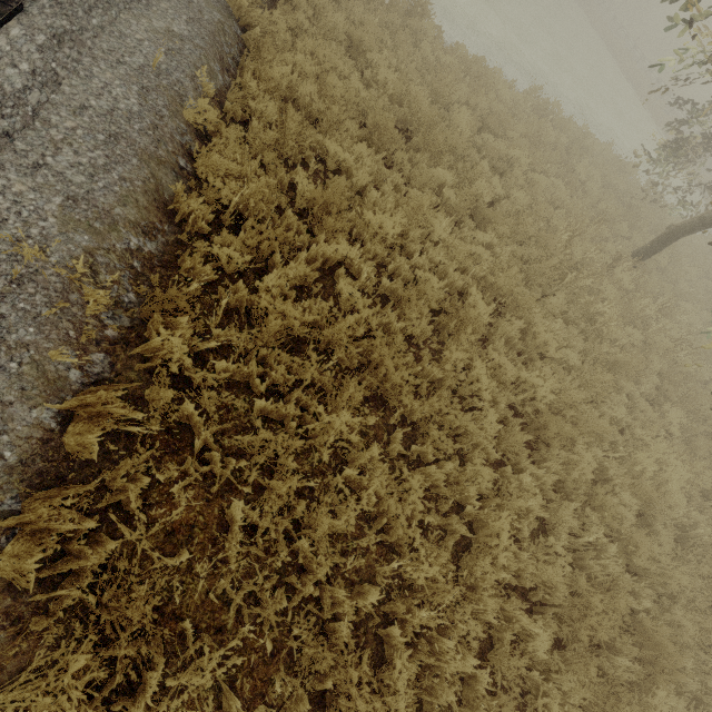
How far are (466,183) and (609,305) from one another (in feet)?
13.1

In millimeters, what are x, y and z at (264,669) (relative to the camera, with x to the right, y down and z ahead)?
(-764, 2608, 2965)

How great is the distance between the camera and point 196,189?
4.52m

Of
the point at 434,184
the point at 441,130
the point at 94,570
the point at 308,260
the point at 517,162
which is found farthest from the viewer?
the point at 517,162

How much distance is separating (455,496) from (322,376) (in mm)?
2274

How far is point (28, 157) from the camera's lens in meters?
3.27

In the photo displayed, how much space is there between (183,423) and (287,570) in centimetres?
171

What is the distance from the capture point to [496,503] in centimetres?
464

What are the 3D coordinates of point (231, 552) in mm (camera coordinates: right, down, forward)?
(-1038, 1643, 2979)

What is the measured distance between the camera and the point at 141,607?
7.86ft

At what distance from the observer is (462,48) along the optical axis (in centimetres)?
1102

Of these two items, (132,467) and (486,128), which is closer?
(132,467)

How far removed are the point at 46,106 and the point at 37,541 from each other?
404cm

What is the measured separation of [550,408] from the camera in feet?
19.8

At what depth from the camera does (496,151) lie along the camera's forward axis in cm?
858

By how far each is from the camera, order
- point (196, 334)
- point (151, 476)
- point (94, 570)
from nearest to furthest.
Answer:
point (94, 570), point (151, 476), point (196, 334)

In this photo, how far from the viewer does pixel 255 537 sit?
10.9 feet

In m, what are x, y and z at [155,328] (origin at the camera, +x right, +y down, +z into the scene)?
(-1.91, -0.26, 3.39)

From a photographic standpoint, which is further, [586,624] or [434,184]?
[434,184]

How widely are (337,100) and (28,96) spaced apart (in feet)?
14.5

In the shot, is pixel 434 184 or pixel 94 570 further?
pixel 434 184

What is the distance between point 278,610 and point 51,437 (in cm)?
223

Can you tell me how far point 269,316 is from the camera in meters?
3.72
